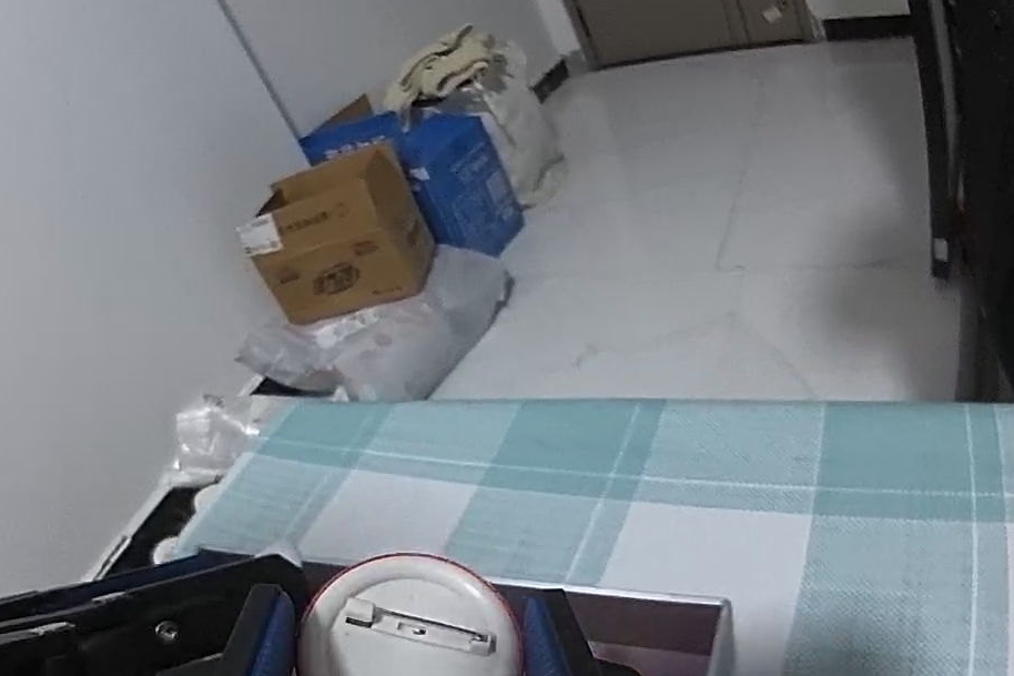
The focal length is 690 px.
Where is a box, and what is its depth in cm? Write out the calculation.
Location: (341, 240)
Endpoints: (261, 274), (417, 207)
Span in pixels = sqrt((417 - 261)^2 + (274 - 207)^2) = 170 px
Physical span: about 28.4 cm
Depth = focal length * physical span / span in pixels = 690 * 28.4 / 170 = 115.3 cm
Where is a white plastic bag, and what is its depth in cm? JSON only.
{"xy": [391, 351], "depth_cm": 104.2}
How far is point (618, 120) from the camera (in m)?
1.69
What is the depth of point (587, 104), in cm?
188.4
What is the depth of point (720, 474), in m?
0.24
